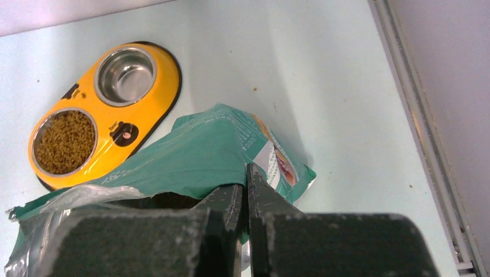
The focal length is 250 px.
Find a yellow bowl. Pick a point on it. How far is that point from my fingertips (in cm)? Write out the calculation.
Where the fingertips would meet: at (246, 168), depth ≈ 14.9 cm
Yellow bowl: at (125, 92), depth ≈ 53.9 cm
Ahead = object depth - fingertip depth = 53.9 - 14.9 = 39.0 cm
Right of the fingertips ≈ -26.6 cm
Down from the fingertips ≈ -12.0 cm
Distance = sqrt(ahead^2 + right^2 + down^2) = sqrt(39.0^2 + (-26.6)^2 + (-12.0)^2) = 48.7 cm
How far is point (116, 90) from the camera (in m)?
0.535
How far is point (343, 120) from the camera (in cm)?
48.6
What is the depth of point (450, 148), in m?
0.457
